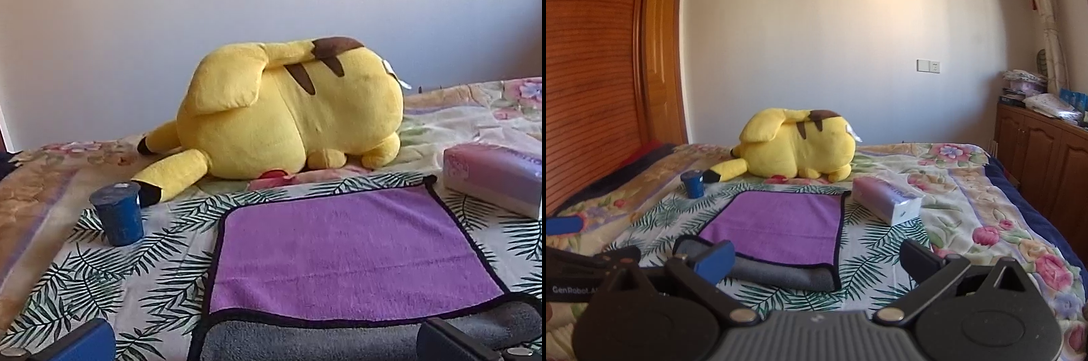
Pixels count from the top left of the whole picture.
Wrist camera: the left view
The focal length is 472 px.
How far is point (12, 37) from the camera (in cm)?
158.5
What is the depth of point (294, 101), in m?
0.729
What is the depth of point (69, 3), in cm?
154.2
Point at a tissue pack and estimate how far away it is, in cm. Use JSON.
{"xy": [505, 178], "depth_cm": 51.1}
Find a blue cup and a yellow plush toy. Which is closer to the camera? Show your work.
Blue cup: at (120, 212), depth ≈ 54.8 cm
Yellow plush toy: at (295, 117), depth ≈ 73.1 cm
Comparison: 54.8 < 73.1
Answer: blue cup
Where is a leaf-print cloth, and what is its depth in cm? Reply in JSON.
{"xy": [150, 282], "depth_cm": 48.8}
